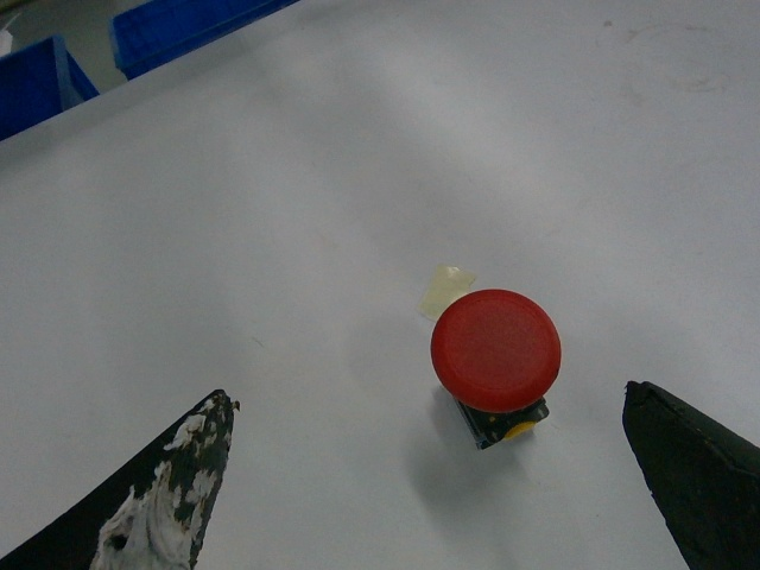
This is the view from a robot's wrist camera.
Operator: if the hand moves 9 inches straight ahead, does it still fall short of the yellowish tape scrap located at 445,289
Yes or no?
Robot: no
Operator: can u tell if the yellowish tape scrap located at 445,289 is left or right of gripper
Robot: right
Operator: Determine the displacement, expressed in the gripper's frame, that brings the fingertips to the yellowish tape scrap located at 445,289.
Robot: 0.7 inches right; 1.8 inches down; 5.0 inches forward
